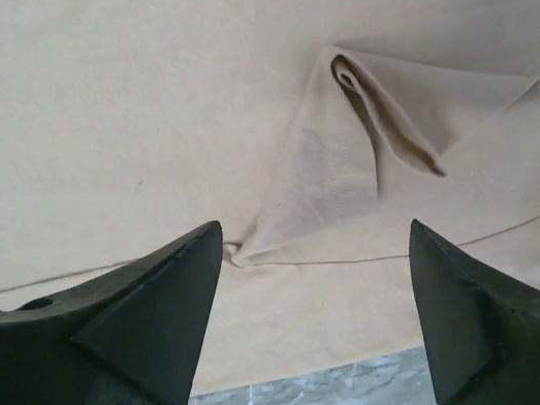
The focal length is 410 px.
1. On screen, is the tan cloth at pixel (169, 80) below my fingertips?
No
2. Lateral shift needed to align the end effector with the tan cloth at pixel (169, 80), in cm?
Left: 7.8 cm
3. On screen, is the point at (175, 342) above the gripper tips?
No
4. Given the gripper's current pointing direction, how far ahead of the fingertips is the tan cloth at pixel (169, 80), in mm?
Around 94 mm
